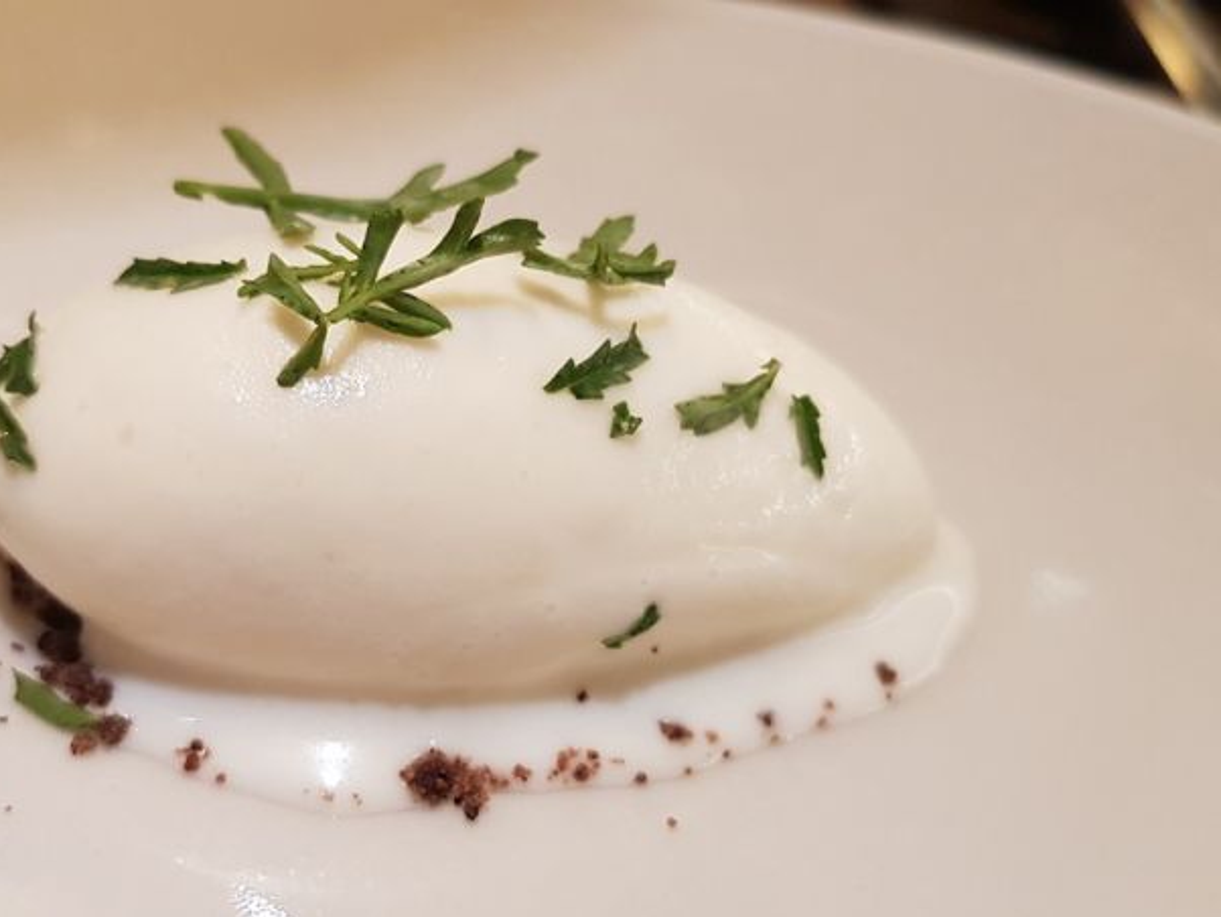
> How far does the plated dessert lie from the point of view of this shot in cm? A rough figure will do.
Around 15 cm
